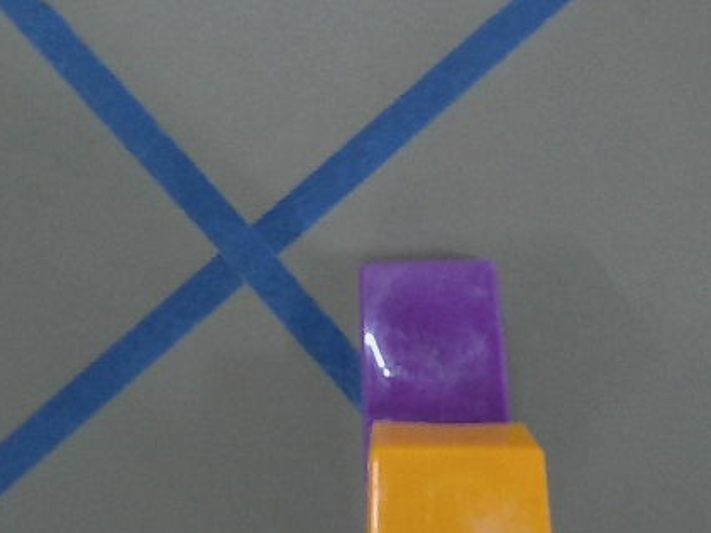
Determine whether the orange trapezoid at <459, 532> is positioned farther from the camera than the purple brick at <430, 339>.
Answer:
nope
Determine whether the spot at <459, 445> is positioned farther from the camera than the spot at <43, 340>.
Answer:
nope
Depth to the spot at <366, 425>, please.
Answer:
The camera is 17.2 cm from the spot at <366, 425>.
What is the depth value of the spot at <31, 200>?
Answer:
It's about 19.6 cm away.
